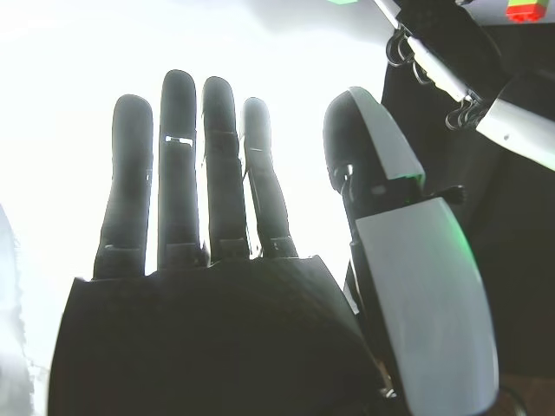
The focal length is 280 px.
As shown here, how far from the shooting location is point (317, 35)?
0.35 metres

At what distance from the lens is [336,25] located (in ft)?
1.18

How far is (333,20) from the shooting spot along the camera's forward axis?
0.35m
